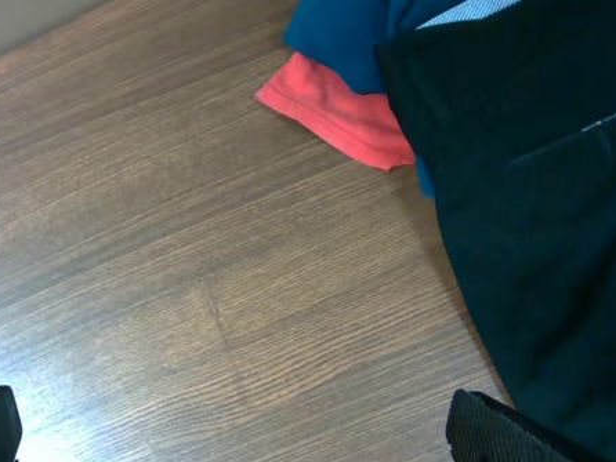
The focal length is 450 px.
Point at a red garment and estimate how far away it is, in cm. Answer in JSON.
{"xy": [350, 117], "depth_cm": 35.0}
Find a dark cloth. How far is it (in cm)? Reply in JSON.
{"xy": [337, 29], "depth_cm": 34.2}
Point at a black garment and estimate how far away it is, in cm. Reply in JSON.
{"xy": [540, 90], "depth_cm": 28.6}
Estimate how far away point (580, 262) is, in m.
0.274
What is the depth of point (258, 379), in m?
0.313
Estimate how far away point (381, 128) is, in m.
0.343
